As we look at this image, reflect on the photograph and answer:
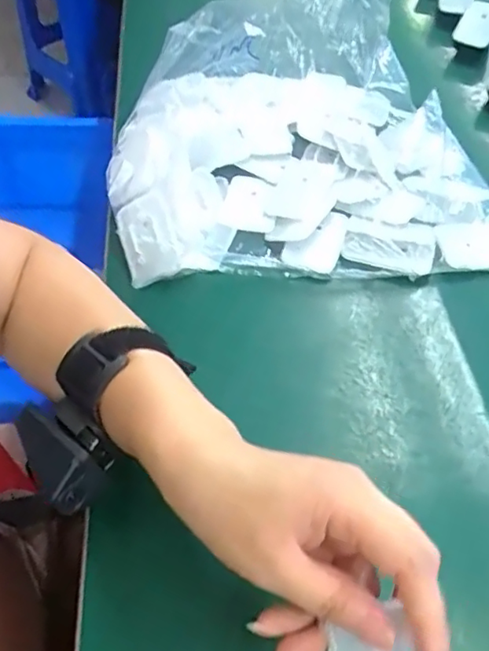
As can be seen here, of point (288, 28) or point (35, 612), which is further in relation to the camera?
point (288, 28)

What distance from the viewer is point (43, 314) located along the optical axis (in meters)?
0.34

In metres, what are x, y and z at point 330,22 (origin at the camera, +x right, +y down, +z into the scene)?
(0.073, -0.258, 0.479)

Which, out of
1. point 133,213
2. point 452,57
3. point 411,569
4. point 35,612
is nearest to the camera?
point 411,569

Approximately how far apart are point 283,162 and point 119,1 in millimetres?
910

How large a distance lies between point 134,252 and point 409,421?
0.23 meters

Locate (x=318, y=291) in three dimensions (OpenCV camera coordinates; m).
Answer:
(0.056, -0.025, 0.424)

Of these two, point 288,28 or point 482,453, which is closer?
point 482,453

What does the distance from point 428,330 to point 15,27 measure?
7.601 feet

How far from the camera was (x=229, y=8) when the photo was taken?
507mm

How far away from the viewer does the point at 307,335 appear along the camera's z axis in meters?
0.40

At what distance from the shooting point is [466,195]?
1.430 feet

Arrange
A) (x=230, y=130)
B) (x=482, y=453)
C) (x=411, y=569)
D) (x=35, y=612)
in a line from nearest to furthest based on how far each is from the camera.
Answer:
1. (x=411, y=569)
2. (x=482, y=453)
3. (x=35, y=612)
4. (x=230, y=130)

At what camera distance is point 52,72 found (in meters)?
1.52

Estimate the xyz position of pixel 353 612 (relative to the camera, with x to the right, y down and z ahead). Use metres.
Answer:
(0.044, 0.115, 0.226)

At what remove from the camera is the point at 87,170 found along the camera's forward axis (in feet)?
2.54

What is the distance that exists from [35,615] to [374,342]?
0.29 metres

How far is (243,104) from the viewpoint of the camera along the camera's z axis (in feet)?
1.67

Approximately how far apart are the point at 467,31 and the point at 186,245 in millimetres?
529

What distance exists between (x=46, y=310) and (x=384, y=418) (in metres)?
0.21

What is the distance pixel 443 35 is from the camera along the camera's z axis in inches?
25.22

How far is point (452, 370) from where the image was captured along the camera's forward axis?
36.8cm
